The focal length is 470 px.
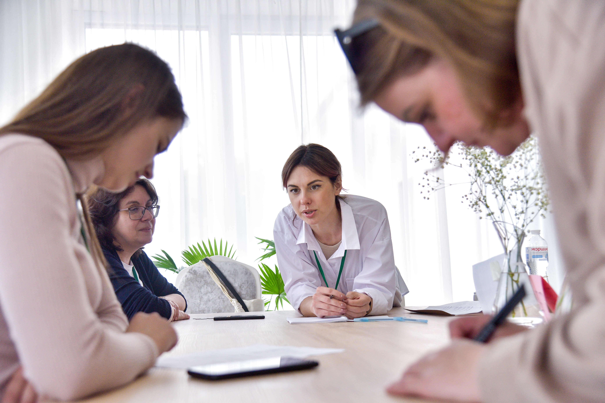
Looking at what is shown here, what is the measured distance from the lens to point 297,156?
251 cm

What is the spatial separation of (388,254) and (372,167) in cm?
230

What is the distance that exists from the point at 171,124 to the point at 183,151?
11.0 ft

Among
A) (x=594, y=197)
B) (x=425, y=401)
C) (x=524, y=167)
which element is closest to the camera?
(x=594, y=197)

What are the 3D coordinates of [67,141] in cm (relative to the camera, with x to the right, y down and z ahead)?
(-42, -11, 82)

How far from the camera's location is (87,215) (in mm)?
1060

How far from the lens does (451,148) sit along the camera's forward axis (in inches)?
147

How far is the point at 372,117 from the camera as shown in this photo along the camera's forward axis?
14.9 ft

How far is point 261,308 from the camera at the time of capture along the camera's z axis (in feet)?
9.33

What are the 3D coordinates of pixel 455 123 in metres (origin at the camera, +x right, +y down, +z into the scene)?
(0.23, -0.12, 0.70)

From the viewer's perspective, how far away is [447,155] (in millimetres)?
920

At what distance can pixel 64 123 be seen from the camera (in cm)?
83

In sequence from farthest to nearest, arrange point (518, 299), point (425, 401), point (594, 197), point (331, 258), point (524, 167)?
point (331, 258), point (524, 167), point (518, 299), point (425, 401), point (594, 197)

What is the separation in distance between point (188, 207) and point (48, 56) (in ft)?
6.15

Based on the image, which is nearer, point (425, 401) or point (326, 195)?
point (425, 401)

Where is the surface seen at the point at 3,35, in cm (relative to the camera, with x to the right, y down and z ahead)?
(-271, -151, 421)

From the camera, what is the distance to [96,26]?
14.0ft

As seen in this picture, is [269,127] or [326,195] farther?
[269,127]

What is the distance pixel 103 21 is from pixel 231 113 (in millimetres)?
1431

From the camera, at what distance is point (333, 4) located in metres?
4.58

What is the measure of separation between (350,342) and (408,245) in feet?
11.3

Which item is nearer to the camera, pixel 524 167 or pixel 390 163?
pixel 524 167

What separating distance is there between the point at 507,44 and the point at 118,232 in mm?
2018
